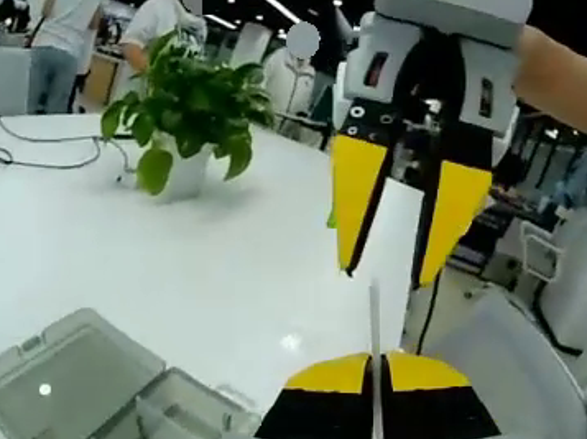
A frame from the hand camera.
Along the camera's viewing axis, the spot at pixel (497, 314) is 312 mm out.
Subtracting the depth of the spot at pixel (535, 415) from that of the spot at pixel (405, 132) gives -58 mm.
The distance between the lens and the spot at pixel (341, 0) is 4368 mm.
